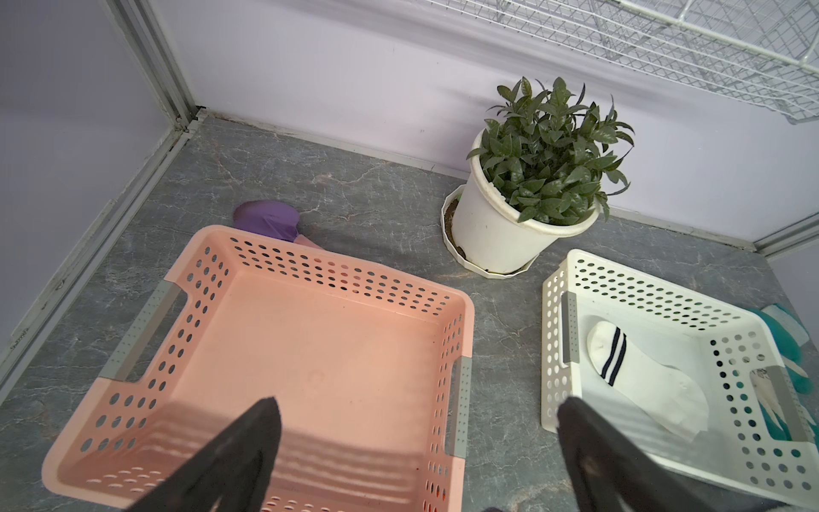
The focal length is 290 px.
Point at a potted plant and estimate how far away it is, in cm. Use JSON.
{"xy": [541, 157], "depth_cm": 34.4}
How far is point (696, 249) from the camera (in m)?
0.56
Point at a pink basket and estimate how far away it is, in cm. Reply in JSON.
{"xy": [314, 327], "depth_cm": 34.8}
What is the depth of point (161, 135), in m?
0.47
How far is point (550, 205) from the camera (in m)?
0.30
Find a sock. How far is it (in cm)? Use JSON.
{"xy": [661, 390], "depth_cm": 39.4}
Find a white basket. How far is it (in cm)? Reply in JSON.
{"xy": [698, 335], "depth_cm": 43.9}
